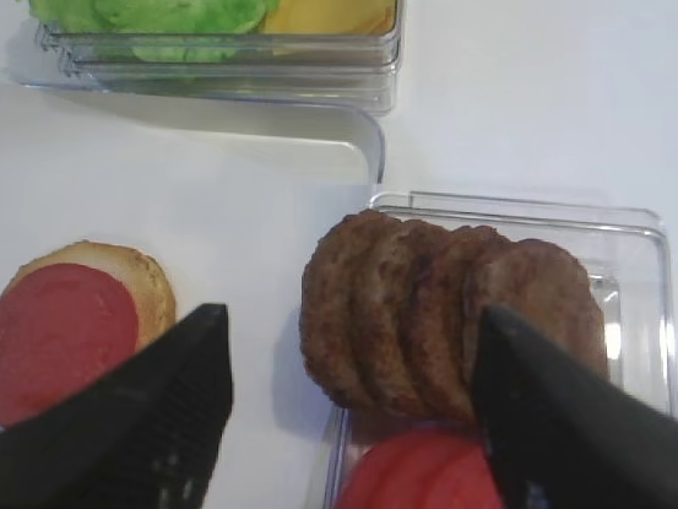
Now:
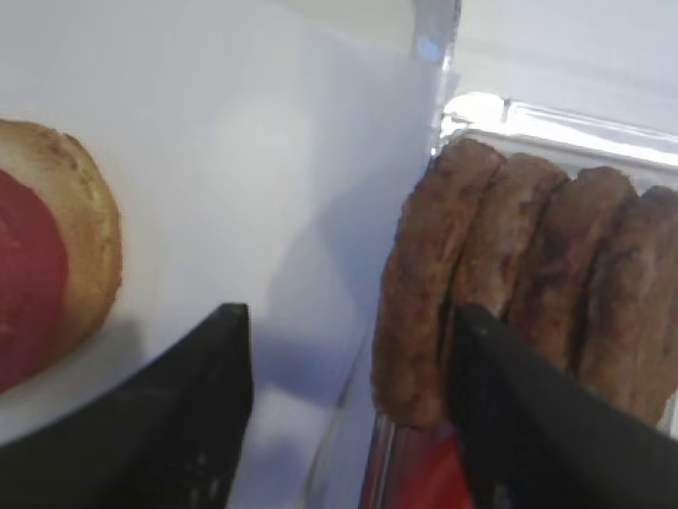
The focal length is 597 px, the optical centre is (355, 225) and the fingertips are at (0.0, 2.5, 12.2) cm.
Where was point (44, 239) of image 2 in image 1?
[125, 311]
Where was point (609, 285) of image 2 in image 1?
[472, 287]
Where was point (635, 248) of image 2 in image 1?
[487, 261]
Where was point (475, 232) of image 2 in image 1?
[366, 253]
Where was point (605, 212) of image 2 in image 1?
[466, 244]
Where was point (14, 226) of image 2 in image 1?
[108, 303]
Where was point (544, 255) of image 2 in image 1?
[419, 268]
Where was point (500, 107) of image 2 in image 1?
[407, 199]
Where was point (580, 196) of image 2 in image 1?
[448, 236]
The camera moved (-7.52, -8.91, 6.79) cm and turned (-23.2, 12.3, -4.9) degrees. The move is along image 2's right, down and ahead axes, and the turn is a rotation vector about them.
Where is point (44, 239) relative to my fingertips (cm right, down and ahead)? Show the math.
Same point in image 1: (125, 311)
Lens distortion: small
With the camera's turn undone = (125, 311) rotated by (23.2, -12.3, 4.9) degrees = (-47, 30)
Parallax in y = 30 − 239 = -209 px
Pixels from centre = 30 − 225 = -195 px
Depth = (focal length × move down − pixels from centre × move ahead) / parallax = (597 × (-8.91) − (-195) × 6.79) / (-209) = (-5319.27 − (-1324.05)) / (-209) = -3995.22 / (-209) = 19.1 cm
Right of the camera ≈ -9.8 cm
Down from the camera ≈ 0.4 cm
From the fingertips = (right, down, depth) − fingertips = (-9.8, 0.4, 19.1) − (0.0, 2.5, 12.2) = (-9.8, -2.1, 6.9) cm
If I closed now, would that point be between the fingertips? no
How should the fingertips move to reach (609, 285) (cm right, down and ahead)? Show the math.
Same point in image 1: (472, 287)
Lens distortion: small
With the camera's turn undone = (472, 287) rotated by (23.2, -12.3, 4.9) degrees = (348, 44)
Parallax in x = 348 − 609 = -261 px
Pixels from centre = 348 − 355 = -7 px
Depth = (focal length × move right − pixels from centre × move ahead) / parallax = (597 × (-7.52) − (-7) × 6.79) / (-261) = (-4489.44 − (-47.53)) / (-261) = -4441.91 / (-261) = 17.0 cm
Right of the camera = (x − centre x) × depth / focal length = (609 − 355) × 17.0 / 597 = 7.2 cm
Down from the camera = (y − centre y) × depth / focal length = (285 − 225) × 17.0 / 597 = 1.7 cm
From the fingertips = (right, down, depth) − fingertips = (7.2, 1.7, 17.0) − (0.0, 2.5, 12.2) = (7.2, -0.8, 4.8) cm
If I closed now, would that point be between the fingertips? no
